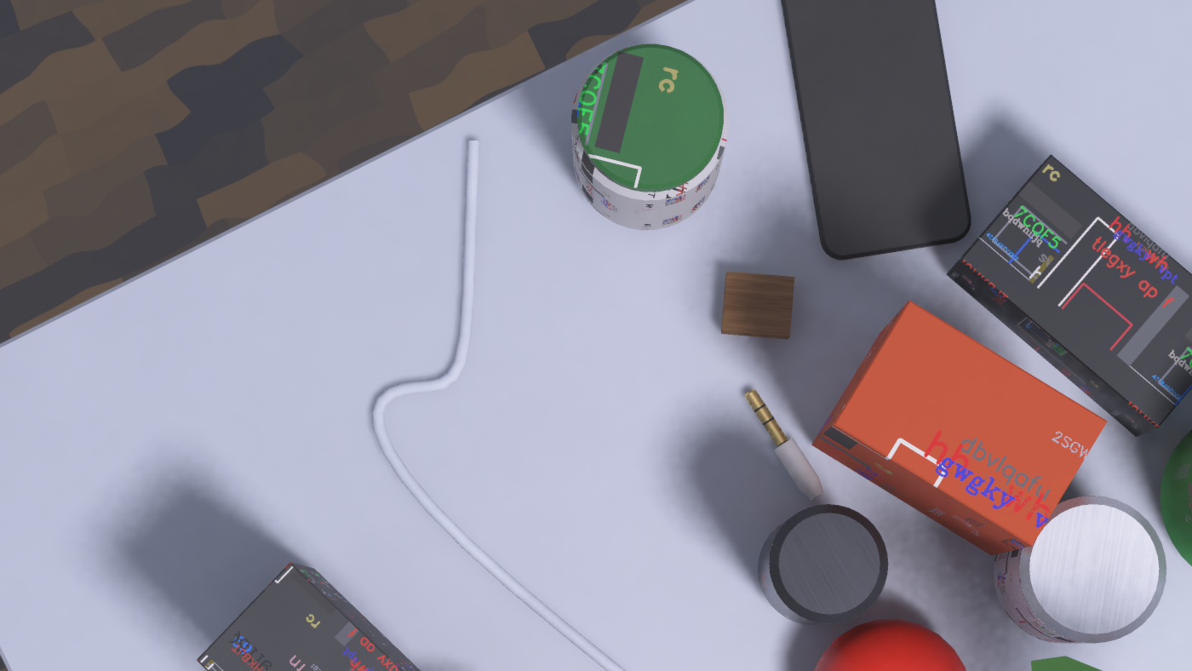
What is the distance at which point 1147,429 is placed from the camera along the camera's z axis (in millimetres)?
1786

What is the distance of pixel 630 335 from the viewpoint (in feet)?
6.028

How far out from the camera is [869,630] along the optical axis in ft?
5.822

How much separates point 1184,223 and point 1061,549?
0.706 feet

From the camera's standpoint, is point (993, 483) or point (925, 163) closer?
point (993, 483)

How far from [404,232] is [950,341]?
12.24 inches

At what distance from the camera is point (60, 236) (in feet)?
8.759

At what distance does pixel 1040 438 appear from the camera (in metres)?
1.657

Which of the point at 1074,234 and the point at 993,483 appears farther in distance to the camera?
the point at 1074,234

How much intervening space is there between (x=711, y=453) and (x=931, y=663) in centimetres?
15.5

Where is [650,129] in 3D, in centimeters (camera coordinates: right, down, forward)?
(2.4, -9.2, 169.5)

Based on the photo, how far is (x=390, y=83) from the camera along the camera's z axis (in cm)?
267.8

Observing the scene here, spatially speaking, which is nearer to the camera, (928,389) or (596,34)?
(928,389)

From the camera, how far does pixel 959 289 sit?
6.033ft

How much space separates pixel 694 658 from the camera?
182.5 cm

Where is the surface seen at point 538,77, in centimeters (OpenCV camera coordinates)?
(-2.8, -12.5, 184.8)

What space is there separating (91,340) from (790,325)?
0.336m
